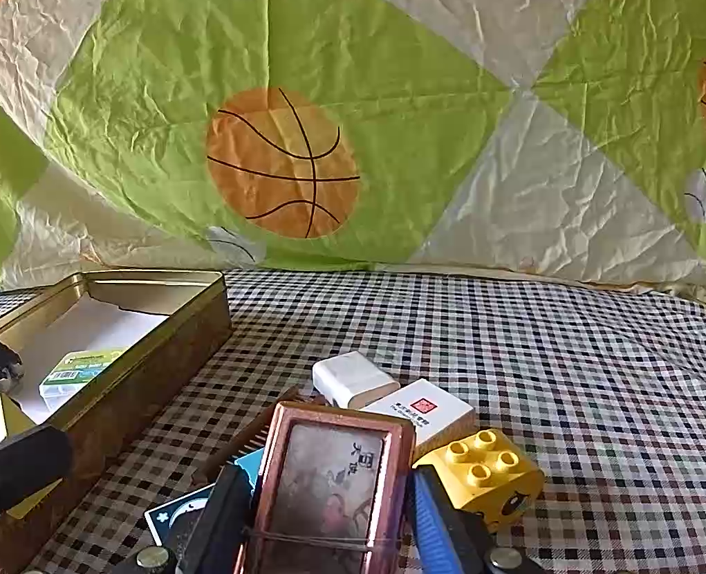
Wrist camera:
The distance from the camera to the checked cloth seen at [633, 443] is 21.2cm.
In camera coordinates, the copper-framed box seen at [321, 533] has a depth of 9.6cm.
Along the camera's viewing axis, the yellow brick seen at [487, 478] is 14.8cm out.
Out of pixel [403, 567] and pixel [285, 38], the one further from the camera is pixel [285, 38].
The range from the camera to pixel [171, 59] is 36.8cm.
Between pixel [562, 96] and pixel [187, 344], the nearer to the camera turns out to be pixel [187, 344].
